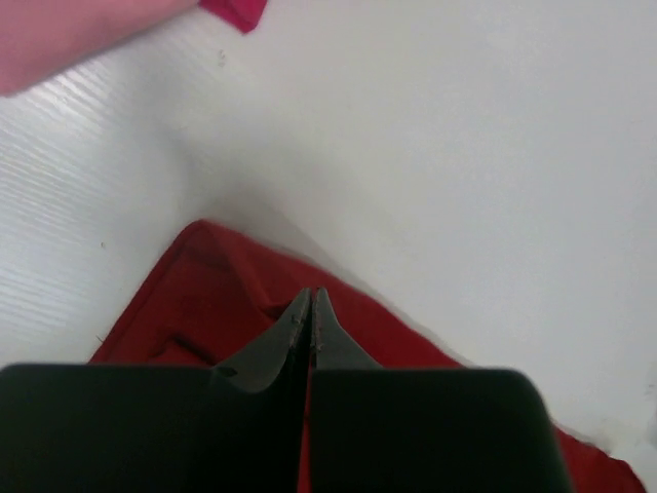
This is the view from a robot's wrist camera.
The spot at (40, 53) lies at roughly 18.0 centimeters from the camera.
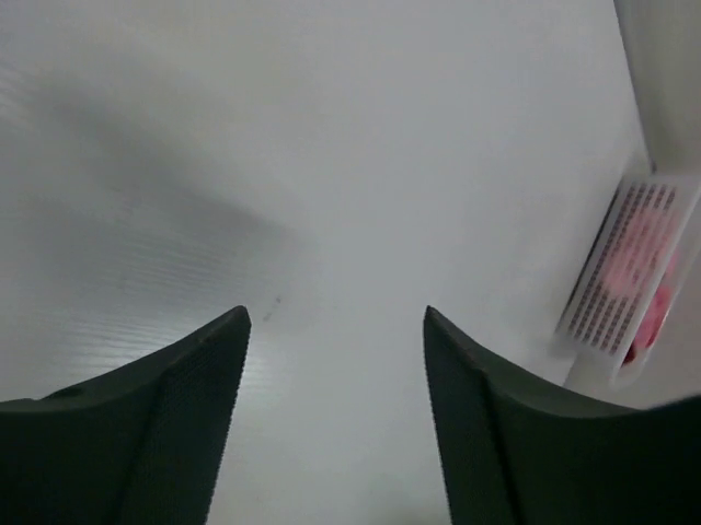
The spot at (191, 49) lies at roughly 18.5 centimeters from the camera.
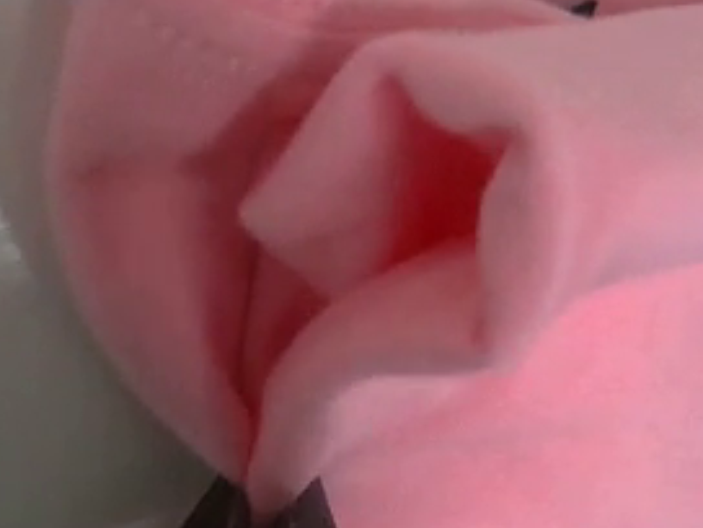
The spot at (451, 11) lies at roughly 13.3 centimeters from the camera.
